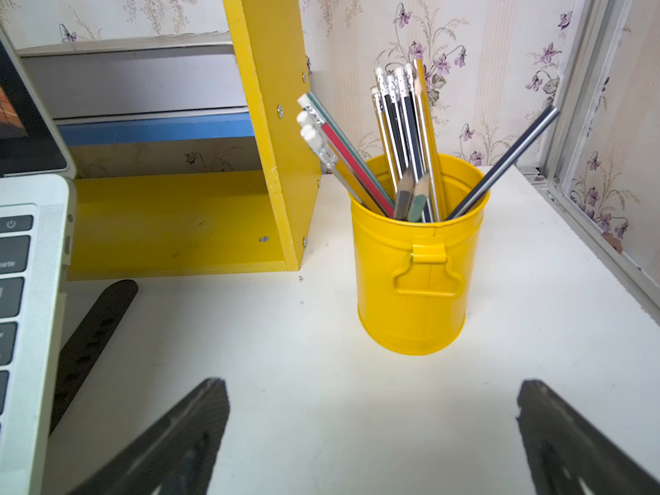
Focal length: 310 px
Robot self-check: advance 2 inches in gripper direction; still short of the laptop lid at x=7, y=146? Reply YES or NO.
YES
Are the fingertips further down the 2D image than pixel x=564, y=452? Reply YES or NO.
NO.
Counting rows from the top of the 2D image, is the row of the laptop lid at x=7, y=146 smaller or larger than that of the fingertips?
The row number is smaller for the laptop lid at x=7, y=146.
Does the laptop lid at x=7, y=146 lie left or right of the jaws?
From what I can see, left.
